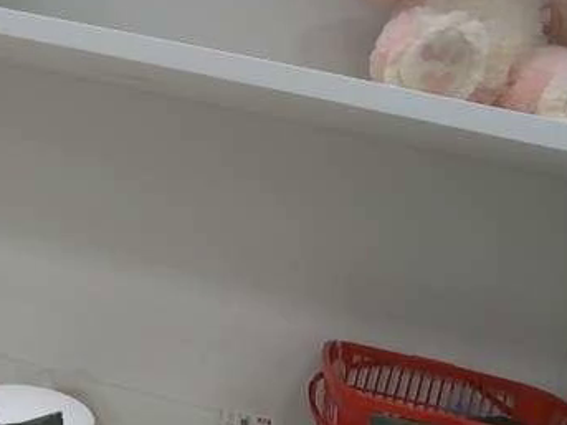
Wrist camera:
Prompt: Looking at this photo, what's the depth of the spot at pixel (513, 237)?
Response: 27.6 inches

Prompt: Estimate the distance between the camera and the spot at pixel (157, 167).
Response: 27.2 inches

Prompt: Are the camera and the spot at pixel (528, 133) separated by more than 26 inches?
Response: no

Prompt: How far away from the viewer does the spot at pixel (237, 141) sit?
Response: 27.2 inches

Prompt: What distance separates the spot at pixel (349, 33) from the spot at pixel (237, 141)?
Response: 6.1 inches

Prompt: How far apart, point to point, are the spot at pixel (48, 240) and the spot at pixel (513, 237)?
Response: 19.4 inches

Prompt: What distance separates the spot at pixel (48, 240) from the camera?
Response: 27.3 inches

